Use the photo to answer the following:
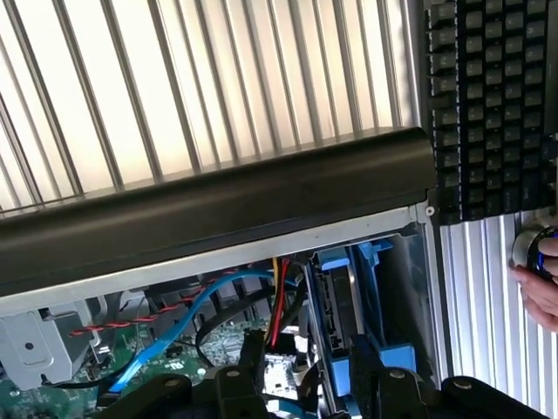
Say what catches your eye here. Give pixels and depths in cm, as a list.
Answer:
- disk (339,374): 21.9 cm
- keyboard (493,105): 30.9 cm

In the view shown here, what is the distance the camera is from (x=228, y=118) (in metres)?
0.329

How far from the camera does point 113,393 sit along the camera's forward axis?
232 millimetres

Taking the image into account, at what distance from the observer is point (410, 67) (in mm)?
329

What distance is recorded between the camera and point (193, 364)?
0.364m

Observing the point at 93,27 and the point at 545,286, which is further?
the point at 545,286

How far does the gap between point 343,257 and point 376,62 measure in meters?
0.223

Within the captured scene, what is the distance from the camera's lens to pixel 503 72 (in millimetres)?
306

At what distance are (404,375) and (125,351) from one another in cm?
33.8

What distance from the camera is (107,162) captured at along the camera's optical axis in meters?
0.332

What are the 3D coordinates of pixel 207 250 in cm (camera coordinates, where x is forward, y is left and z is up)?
(18.0, 3.7, -2.0)

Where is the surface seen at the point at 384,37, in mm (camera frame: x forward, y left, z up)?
(322, -101, 167)

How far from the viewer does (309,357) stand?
0.310 m

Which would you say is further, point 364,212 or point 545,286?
point 545,286

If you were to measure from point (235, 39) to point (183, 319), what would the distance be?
247 mm

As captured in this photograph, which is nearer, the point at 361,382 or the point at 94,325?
the point at 361,382

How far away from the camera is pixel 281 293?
17.8 centimetres

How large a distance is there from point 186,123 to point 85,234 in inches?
7.22
